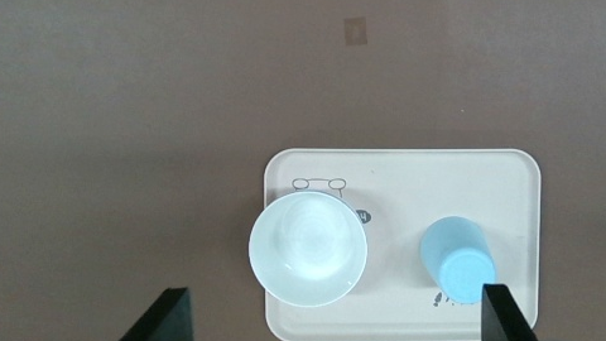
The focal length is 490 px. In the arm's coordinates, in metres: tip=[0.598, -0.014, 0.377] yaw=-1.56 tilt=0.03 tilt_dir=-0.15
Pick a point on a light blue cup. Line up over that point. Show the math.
Light blue cup: pixel (455, 250)
Going straight down, the gripper lands at: (360, 145)
Error right in the picture ≈ 0.090 m
Error up in the picture ≈ -0.092 m
Picture right, in the arm's axes = (cos(yaw), sin(yaw)) = (cos(-1.56), sin(-1.56)) = (0.011, -1.000)
Picture up, in the arm's axes = (-sin(yaw), cos(yaw)) = (1.000, 0.011)
Move = error right × picture right + error up × picture up = 0.090 × (0.011, -1.000) + (-0.092) × (1.000, 0.011) = (-0.091, -0.091) m
Goal = tip + move = (0.598, -0.014) + (-0.091, -0.091) = (0.507, -0.105) m
Distance to move = √((-0.091)² + (-0.091)²) = 0.129 m
Lined up before moving (within 0.02 m)? 0.129 ≥ 0.02, so no
